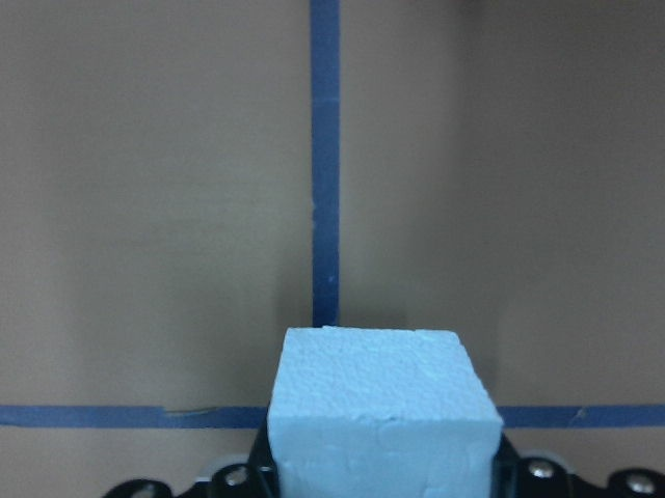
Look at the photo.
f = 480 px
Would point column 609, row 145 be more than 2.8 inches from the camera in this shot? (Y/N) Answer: Y.
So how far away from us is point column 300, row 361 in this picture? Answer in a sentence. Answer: From where the picture was taken, point column 300, row 361 is about 0.144 metres away.
